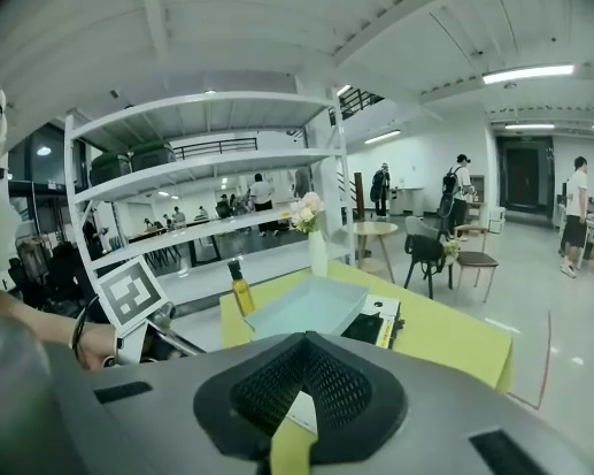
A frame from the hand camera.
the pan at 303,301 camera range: 389 millimeters
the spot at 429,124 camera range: 3244 millimeters
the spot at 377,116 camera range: 3729 millimeters
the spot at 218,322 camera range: 1442 millimeters
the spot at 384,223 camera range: 1838 millimeters
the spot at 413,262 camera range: 1427 millimeters
